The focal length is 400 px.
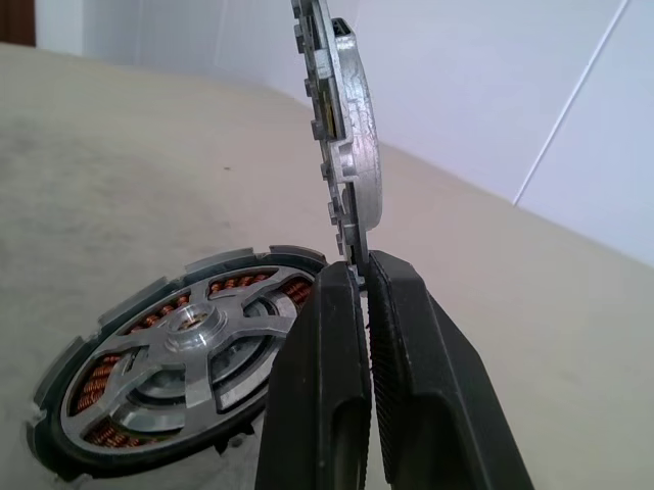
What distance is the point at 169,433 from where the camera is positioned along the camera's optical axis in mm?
109

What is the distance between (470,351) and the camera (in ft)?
0.215

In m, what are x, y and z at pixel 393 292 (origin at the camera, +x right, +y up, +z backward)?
(0.013, -0.008, -0.075)

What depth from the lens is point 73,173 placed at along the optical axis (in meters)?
0.282

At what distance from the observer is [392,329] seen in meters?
0.068

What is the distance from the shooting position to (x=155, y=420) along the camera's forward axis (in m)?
0.110

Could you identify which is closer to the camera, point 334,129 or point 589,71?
point 334,129

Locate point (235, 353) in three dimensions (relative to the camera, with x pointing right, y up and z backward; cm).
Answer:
(-2.6, -3.2, -12.2)

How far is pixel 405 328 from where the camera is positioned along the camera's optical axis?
0.067m

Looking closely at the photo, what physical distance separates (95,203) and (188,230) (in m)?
0.061

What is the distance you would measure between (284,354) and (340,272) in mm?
26

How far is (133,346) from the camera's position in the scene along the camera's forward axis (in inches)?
4.92

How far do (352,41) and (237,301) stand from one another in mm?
82

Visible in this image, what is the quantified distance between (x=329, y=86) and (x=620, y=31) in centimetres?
57.5

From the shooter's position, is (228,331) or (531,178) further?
(531,178)

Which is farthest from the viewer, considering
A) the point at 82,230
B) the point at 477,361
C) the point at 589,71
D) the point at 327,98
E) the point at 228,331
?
the point at 589,71

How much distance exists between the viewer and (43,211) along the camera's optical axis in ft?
0.753

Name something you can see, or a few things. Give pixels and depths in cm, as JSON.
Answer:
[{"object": "lid", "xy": [344, 153], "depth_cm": 9.2}, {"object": "motor housing", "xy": [169, 369], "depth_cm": 11.8}]
